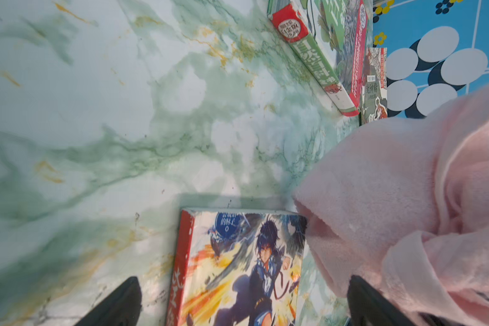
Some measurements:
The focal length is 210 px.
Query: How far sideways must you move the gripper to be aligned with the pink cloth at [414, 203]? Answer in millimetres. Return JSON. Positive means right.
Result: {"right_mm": 120}
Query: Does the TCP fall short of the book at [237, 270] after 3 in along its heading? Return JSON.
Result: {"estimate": false}
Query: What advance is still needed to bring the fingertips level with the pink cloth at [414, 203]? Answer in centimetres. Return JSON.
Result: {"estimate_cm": 5.8}
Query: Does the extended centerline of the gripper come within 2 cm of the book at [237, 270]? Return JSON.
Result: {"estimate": false}
